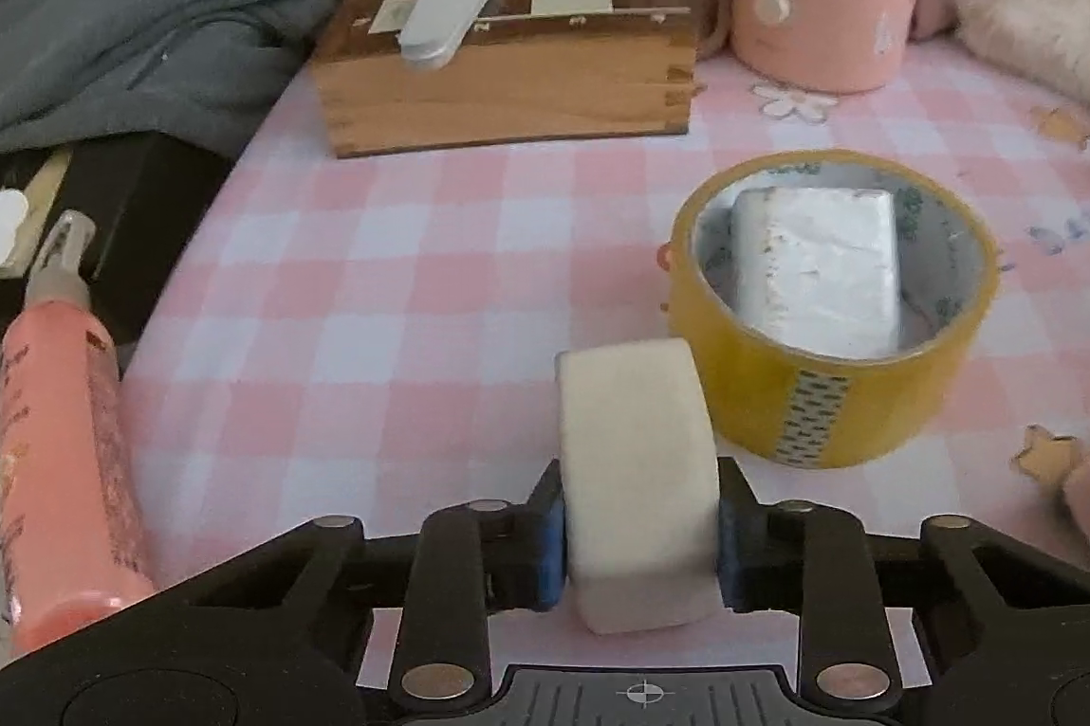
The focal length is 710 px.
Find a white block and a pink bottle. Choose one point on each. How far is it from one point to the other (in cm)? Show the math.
White block: at (638, 484), depth ≈ 12.4 cm
Pink bottle: at (60, 444), depth ≈ 13.2 cm
Gap across the image ≈ 14.8 cm
Depth gap = 13.2 - 12.4 = 0.8 cm
Total distance = sqrt(gap across the image^2 + depth gap^2) = sqrt(14.8^2 + 0.8^2) = 14.8 cm
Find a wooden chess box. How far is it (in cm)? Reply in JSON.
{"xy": [513, 30], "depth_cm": 24.3}
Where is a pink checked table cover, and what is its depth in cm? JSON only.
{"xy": [415, 277], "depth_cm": 22.3}
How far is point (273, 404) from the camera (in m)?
0.188
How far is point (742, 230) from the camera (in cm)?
18.2
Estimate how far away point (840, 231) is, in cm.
17.9
